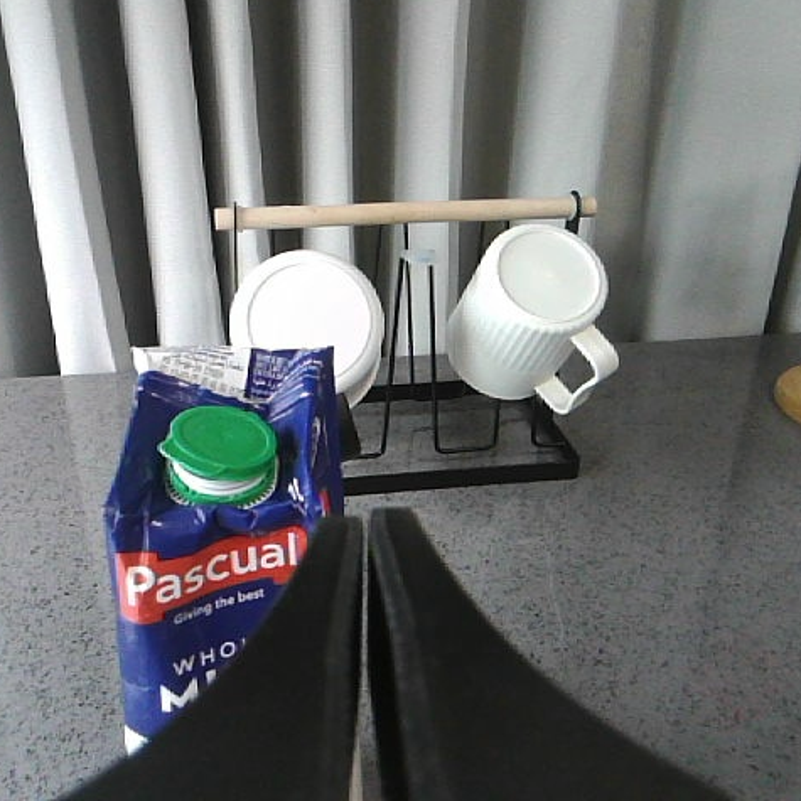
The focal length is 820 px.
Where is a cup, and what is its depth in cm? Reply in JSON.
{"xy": [528, 307], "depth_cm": 48.3}
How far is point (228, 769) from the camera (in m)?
0.061
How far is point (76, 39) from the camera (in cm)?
61.4
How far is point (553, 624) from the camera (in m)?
0.439
